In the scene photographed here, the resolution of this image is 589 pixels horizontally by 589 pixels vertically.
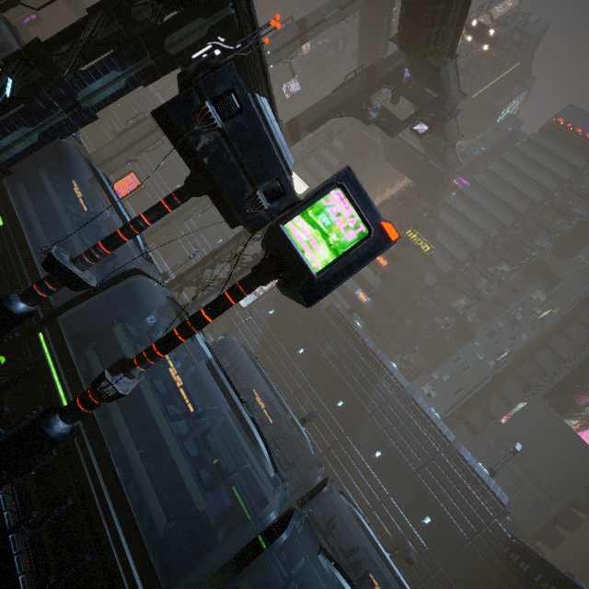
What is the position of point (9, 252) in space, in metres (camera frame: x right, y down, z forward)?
(-9.87, -1.45, 10.20)

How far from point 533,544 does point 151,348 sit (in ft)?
167

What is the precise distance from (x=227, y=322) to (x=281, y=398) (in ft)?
68.1

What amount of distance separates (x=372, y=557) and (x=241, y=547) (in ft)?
33.1

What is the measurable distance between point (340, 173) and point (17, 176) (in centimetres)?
1570

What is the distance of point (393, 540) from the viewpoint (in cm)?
2500

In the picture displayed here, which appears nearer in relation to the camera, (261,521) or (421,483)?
(261,521)

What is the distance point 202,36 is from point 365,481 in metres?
32.1

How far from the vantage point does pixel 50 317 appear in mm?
9188

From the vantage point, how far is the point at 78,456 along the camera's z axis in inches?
294

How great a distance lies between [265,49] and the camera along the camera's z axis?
3044 cm

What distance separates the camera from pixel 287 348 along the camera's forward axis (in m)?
32.3

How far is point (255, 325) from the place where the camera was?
3350 centimetres

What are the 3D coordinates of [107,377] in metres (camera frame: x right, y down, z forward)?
(-2.64, 1.17, 4.15)

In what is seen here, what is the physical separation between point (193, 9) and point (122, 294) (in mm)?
8800

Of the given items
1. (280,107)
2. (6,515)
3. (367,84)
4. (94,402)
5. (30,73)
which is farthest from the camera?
(280,107)

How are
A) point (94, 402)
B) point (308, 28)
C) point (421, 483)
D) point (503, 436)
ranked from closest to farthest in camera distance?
1. point (94, 402)
2. point (421, 483)
3. point (308, 28)
4. point (503, 436)

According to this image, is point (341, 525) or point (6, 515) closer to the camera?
point (6, 515)

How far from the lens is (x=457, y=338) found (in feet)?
151

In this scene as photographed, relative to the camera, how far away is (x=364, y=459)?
91.2ft

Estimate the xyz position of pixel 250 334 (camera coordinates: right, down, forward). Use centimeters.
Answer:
(-493, 452, 3322)

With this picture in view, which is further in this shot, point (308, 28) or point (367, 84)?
point (308, 28)

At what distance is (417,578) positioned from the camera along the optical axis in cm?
2403
